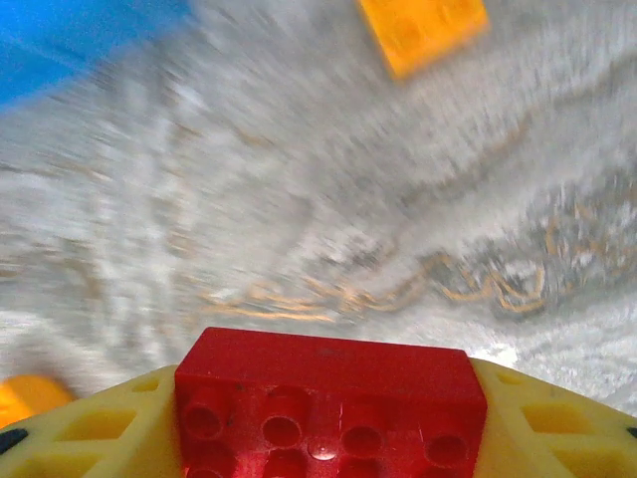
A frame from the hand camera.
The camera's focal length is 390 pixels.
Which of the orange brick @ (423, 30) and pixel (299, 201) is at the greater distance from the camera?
Pixel (299, 201)
